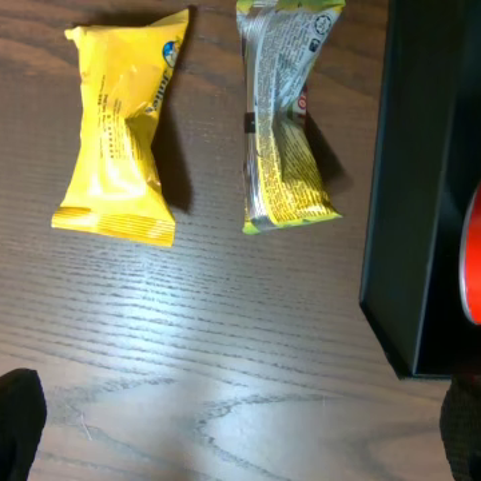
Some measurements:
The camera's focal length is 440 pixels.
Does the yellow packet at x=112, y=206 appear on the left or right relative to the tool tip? left
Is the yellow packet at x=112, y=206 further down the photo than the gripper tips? no
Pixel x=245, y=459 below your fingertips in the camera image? yes
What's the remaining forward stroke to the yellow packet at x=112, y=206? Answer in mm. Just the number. 136
